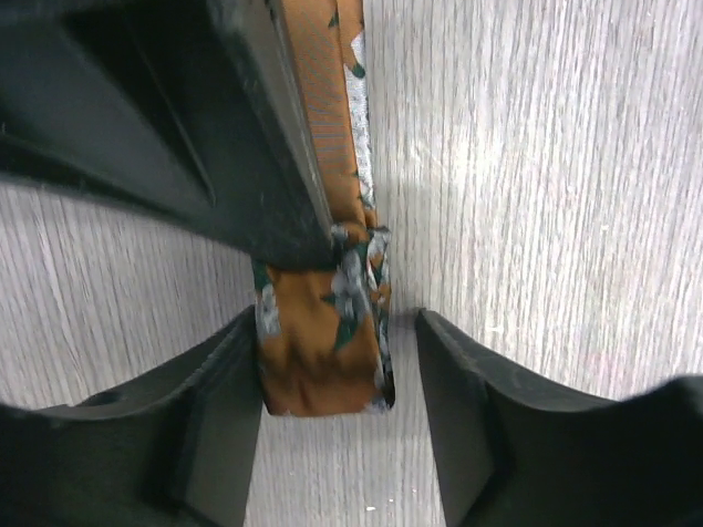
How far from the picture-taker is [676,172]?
13.9 centimetres

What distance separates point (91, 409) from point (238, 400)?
0.148ft

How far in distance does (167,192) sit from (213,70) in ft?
0.114

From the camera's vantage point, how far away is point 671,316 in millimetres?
152

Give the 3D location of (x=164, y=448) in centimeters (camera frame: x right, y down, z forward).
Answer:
(-2.8, 2.7, 6.4)

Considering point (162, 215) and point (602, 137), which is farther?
point (602, 137)

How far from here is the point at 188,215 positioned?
0.321 ft

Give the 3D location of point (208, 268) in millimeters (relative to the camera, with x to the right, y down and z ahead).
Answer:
(-48, 2, 146)

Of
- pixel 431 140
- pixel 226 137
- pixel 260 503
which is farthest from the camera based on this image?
pixel 260 503

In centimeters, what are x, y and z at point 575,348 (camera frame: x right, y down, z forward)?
(8.1, 3.1, 15.6)

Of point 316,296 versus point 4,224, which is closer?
point 316,296

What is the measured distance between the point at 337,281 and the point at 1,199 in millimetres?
115

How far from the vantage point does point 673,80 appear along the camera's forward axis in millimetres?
131

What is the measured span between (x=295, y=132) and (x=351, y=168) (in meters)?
0.036

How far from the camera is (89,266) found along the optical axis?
0.479ft

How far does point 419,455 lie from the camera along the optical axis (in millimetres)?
168

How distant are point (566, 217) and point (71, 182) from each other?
13.9cm

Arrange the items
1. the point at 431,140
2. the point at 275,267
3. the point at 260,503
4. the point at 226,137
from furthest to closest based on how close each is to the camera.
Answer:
the point at 260,503 > the point at 431,140 > the point at 275,267 > the point at 226,137

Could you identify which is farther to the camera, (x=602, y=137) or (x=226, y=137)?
(x=602, y=137)

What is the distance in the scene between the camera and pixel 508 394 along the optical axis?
0.074 metres

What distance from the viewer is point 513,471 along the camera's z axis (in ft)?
0.213

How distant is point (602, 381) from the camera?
15.9 centimetres

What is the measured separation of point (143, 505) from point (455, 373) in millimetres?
65
